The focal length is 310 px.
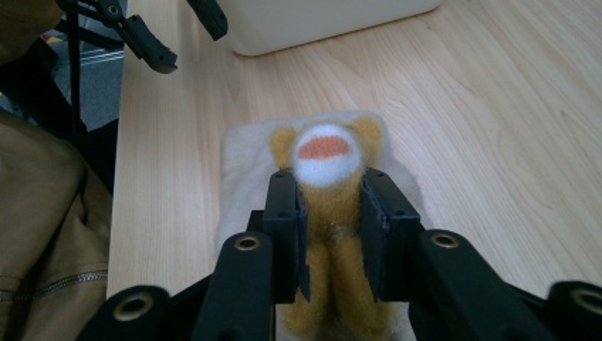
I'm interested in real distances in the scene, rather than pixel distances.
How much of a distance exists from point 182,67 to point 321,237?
1.032ft

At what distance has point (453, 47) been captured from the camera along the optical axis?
1.073 feet

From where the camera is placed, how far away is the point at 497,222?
0.785ft

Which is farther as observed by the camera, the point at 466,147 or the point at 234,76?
the point at 234,76

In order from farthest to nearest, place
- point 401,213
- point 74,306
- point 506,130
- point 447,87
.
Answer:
point 447,87, point 506,130, point 74,306, point 401,213

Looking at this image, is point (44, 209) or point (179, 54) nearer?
point (44, 209)

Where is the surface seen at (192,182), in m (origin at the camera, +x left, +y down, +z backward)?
(0.096, 0.010, -0.275)

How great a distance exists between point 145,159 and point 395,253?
277 mm

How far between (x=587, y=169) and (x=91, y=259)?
0.423 metres

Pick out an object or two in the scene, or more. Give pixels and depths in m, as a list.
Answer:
- stuffed toy (328, 206): 0.095 m

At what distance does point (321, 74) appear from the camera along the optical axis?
32.3 cm

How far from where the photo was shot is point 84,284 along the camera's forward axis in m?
0.252

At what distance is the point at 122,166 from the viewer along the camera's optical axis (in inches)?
11.46

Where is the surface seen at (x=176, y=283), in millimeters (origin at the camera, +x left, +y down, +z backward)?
(95, 86, -236)

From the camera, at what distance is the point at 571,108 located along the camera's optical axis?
28.1 cm

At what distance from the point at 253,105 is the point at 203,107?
5.2cm

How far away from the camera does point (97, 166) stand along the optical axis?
0.381 meters

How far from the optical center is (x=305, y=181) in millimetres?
96
